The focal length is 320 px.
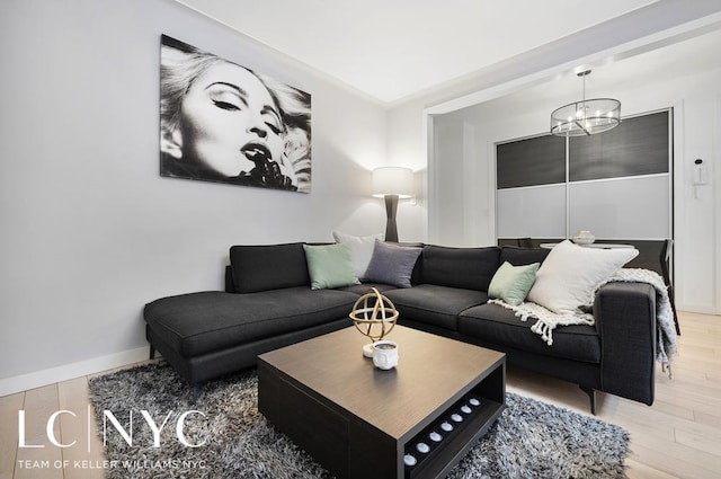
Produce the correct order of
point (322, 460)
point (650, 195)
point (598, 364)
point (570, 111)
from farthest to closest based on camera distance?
point (650, 195), point (570, 111), point (598, 364), point (322, 460)

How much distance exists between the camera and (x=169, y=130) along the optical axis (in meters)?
2.29

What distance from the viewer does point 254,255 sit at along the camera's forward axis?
251 cm

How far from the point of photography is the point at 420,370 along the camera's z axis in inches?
49.6

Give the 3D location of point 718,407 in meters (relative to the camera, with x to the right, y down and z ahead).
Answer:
(1.78, 0.84, 1.58)

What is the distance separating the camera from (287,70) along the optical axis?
3.04 m

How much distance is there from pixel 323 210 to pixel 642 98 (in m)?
3.84

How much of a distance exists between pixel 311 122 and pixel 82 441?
2.89 m

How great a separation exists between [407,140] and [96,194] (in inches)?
123

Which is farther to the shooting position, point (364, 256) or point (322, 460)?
point (364, 256)

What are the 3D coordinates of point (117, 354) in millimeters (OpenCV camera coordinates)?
(-1602, 758, 2096)

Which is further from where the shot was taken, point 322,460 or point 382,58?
point 382,58

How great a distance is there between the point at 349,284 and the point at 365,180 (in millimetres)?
1560

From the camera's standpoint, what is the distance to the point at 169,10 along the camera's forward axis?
230 cm

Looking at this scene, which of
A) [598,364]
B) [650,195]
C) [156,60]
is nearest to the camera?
[598,364]

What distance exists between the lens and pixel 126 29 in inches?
83.0

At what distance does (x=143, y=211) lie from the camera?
2.20 meters

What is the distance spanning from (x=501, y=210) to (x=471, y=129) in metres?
1.36

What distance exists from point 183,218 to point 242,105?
3.51 ft

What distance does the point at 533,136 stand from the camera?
4.46 m

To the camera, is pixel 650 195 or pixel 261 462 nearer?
pixel 261 462

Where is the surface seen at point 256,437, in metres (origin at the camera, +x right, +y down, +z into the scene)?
(-0.43, 0.83, 1.32)

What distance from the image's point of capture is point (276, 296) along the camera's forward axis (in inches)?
87.6
